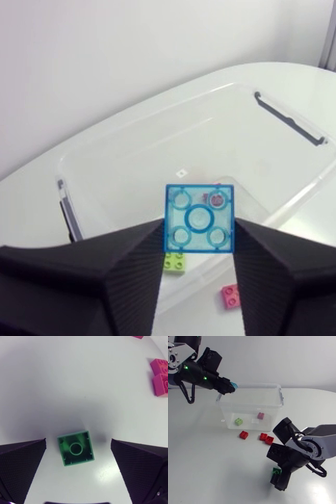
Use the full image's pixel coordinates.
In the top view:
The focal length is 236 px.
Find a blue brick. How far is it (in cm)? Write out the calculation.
Location: (200, 217)
Opposite edges: (199, 184), (199, 253)
Apparent span = 253 - 184 = 69 px
True span: about 3.1 cm
Depth = focal length * true span / apparent span = 236 * 3.1 / 69 = 10.6 cm
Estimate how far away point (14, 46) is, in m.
0.31
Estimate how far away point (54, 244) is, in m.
0.33
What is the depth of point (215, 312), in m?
0.27
